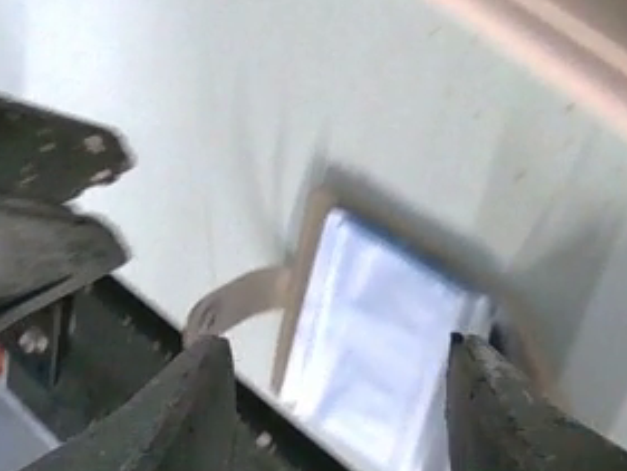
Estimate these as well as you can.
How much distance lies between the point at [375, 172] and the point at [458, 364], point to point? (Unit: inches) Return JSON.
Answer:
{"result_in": 8.2}
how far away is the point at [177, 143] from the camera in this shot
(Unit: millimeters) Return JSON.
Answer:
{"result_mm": 406}
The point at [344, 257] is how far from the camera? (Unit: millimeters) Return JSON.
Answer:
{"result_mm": 357}
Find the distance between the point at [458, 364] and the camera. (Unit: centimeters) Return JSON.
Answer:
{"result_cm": 13.6}
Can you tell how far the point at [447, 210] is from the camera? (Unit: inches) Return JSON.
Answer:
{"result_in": 12.8}
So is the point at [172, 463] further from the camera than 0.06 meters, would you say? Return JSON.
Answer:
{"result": true}
